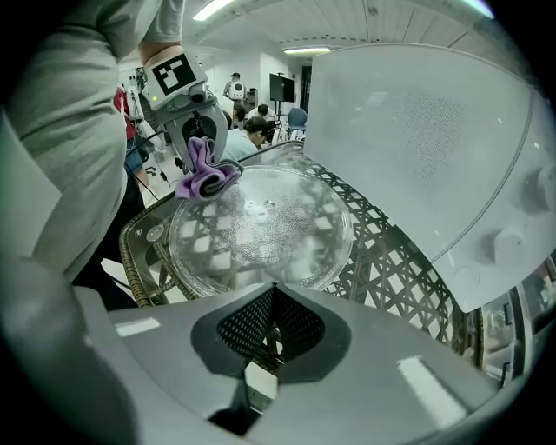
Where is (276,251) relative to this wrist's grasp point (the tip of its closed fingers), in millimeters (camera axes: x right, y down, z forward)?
(6, -14, 53)

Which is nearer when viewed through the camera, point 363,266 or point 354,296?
point 354,296

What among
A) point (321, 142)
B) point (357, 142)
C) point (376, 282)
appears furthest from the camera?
point (321, 142)

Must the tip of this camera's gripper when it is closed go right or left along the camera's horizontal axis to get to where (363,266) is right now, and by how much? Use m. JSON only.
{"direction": "right", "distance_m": 0.119}

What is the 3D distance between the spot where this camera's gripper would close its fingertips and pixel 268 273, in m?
0.03

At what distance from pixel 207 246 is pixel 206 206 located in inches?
3.24

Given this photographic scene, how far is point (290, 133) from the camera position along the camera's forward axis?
2.25m

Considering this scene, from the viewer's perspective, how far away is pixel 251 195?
0.759ft

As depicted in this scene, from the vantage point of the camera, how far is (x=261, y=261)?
0.15 m

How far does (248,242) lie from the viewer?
0.549 ft

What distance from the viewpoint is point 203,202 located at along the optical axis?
0.21 m

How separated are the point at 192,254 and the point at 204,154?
0.15m

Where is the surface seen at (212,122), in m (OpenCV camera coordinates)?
(-0.111, -0.168, 0.180)

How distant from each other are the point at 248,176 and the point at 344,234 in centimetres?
21.0

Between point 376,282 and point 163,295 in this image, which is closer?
point 163,295

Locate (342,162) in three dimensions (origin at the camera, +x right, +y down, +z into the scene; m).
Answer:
(0.126, -0.111, 0.225)

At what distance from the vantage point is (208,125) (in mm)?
186

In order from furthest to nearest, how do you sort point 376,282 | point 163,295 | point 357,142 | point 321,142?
point 321,142 > point 357,142 > point 376,282 > point 163,295

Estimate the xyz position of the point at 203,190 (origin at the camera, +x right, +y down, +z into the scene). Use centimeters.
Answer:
(-11.6, -4.6, 18.8)

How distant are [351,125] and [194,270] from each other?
0.32 metres

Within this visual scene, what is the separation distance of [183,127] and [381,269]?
1.210ft

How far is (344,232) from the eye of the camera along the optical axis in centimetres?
17.7

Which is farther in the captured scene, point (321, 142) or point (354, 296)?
point (321, 142)

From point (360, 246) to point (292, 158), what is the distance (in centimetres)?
30.9

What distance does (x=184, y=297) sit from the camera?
113 mm

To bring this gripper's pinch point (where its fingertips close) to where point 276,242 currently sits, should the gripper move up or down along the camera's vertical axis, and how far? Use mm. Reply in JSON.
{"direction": "up", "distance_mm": 24}

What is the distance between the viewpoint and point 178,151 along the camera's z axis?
6.76 inches
